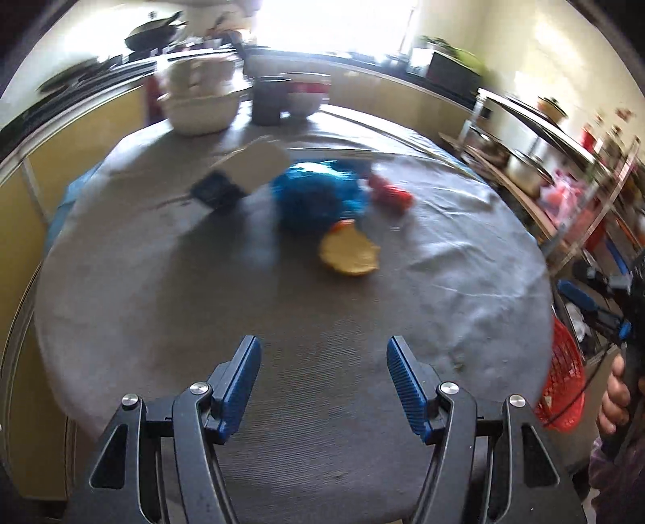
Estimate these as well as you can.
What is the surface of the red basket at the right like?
Perforated with many small holes
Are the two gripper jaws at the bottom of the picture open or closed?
Open
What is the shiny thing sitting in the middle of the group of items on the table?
It is a crumpled, shiny blue object that looks like a wrapper or bag.
the depth at the crumpled blue plastic bag at pixel x=319, y=198? Tell me briefly.
Around 21.3 centimetres.
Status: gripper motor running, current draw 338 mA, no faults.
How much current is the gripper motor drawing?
338 mA
Not the pixel distance, the real one: how far is the point at pixel x=216, y=192 from the red wrapper at pixel x=390, y=192? Tell me briefly.
Roughly 21.2 centimetres.
